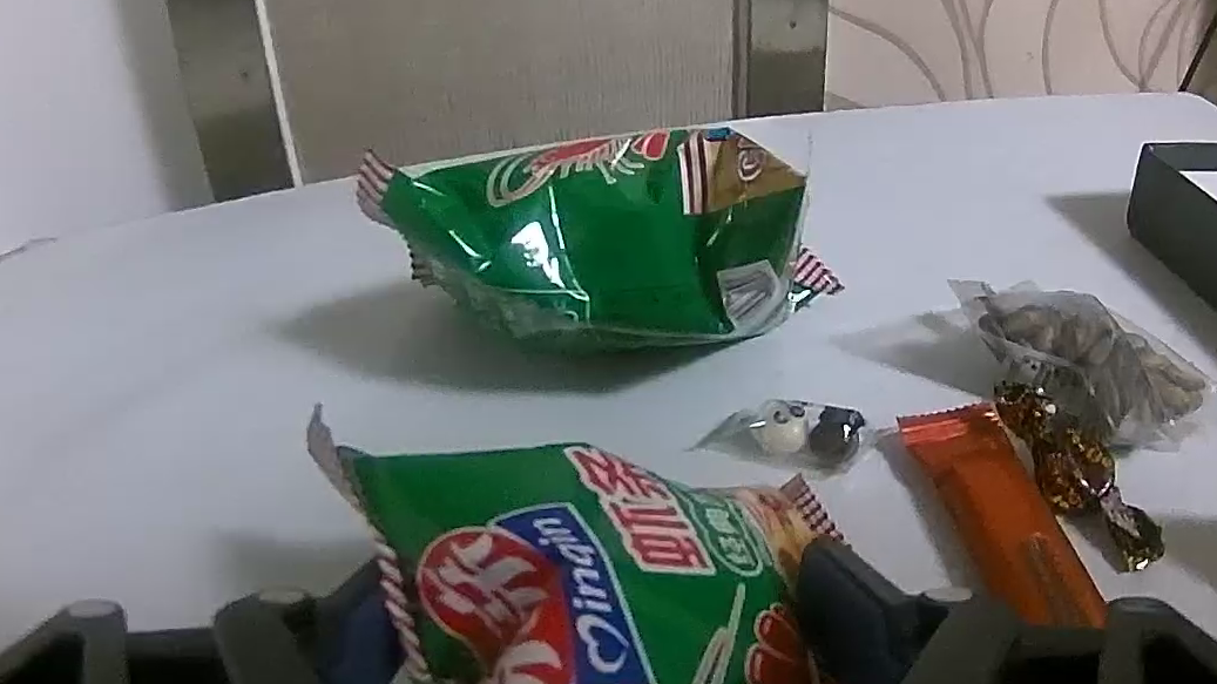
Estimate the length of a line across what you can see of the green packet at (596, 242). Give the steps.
Physical span ≈ 10.4 cm
Endpoints: (412, 257), (800, 226)
Span in pixels = sqrt((800 - 412)^2 + (257 - 226)^2) = 389 px
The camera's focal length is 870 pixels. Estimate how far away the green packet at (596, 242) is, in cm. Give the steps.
Distance from the camera = focal length * physical span / span in pixels = 870 * 10.4 / 389 = 23.3 cm
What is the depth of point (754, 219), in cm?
21.8
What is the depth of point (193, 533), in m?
0.231
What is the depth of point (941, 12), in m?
0.570
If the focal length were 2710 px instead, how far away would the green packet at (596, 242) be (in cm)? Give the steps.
Distance from the camera = focal length * physical span / span in pixels = 2710 * 10.4 / 389 = 72.5 cm
